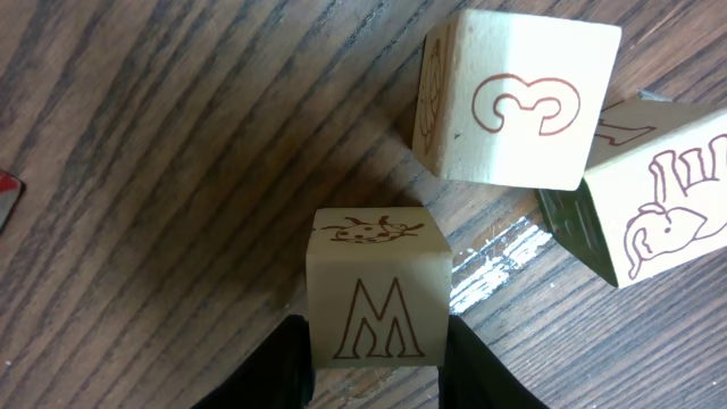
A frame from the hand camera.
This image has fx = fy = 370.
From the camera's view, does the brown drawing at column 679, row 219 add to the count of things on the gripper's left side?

no

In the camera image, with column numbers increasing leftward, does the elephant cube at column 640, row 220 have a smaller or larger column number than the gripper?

smaller

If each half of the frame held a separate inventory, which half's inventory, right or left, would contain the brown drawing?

right

